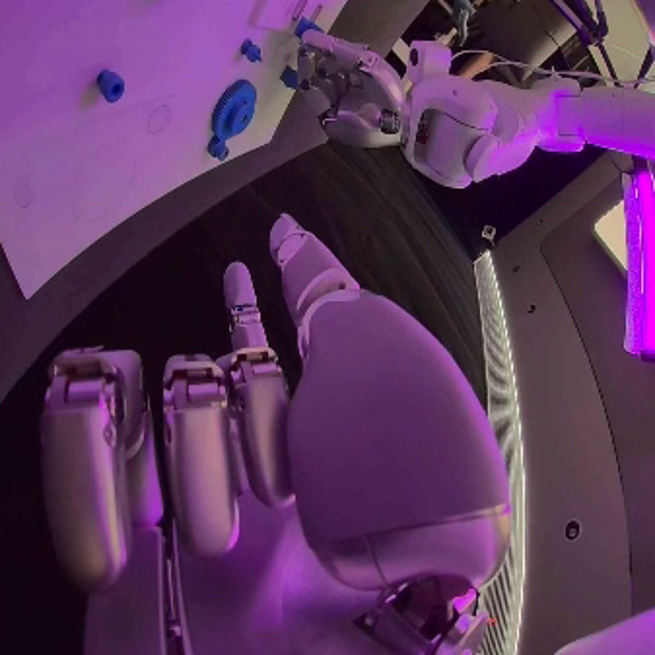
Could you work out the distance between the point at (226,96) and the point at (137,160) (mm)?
about 108 mm
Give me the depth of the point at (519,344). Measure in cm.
about 175 cm
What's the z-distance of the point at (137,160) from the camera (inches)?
about 7 in
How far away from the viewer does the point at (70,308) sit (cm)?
about 21 cm
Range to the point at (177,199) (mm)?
about 302 mm
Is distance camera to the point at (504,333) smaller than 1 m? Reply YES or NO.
NO
